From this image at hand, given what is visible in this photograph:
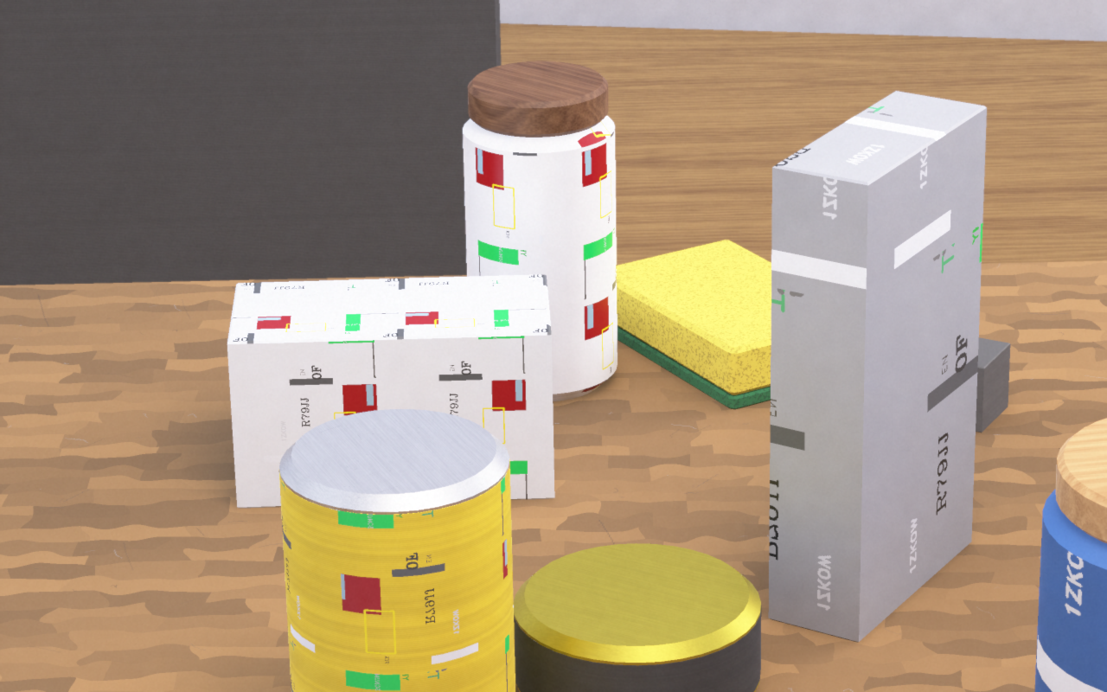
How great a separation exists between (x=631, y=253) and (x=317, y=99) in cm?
122.0

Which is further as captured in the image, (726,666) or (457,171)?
(457,171)

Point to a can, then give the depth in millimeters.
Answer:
[637, 624], 1097 millimeters

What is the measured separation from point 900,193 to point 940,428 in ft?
0.357

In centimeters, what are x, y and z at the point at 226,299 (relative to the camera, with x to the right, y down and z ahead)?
(-14.7, -2.1, 146.8)

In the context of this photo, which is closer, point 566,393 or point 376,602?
point 376,602

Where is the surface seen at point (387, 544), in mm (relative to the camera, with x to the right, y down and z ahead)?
(-52, 62, 1021)

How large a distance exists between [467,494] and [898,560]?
211 mm

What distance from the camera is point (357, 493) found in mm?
1021

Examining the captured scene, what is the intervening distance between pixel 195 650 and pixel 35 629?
6.2 centimetres

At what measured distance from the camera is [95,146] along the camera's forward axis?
8.682 ft

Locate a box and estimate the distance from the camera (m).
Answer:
(873, 360), 1.120 m

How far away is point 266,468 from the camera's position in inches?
49.62

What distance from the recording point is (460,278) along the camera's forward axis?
4.251 feet

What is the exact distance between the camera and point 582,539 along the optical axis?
1.237 meters

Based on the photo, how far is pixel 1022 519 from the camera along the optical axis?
4.088 ft

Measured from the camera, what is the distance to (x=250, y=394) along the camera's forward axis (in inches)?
49.14

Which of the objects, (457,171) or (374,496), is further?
(457,171)

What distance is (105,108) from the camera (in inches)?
103.70
